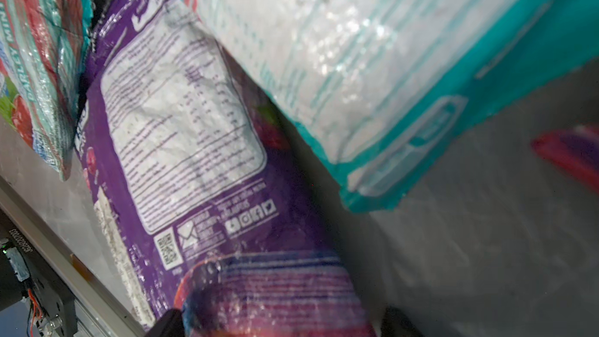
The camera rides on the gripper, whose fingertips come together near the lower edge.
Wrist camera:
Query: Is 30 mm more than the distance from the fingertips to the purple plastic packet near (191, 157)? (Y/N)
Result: N
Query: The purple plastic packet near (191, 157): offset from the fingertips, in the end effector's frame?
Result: left 26 mm, up 48 mm, forward 18 mm
